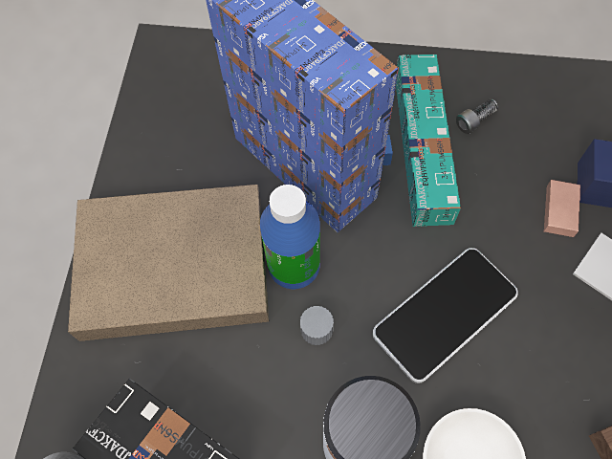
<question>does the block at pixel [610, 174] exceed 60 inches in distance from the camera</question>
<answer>no</answer>
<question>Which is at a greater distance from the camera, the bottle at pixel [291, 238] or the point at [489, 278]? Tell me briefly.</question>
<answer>Probably the point at [489, 278].</answer>
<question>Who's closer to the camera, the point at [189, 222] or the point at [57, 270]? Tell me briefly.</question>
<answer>Closer: the point at [189, 222]</answer>
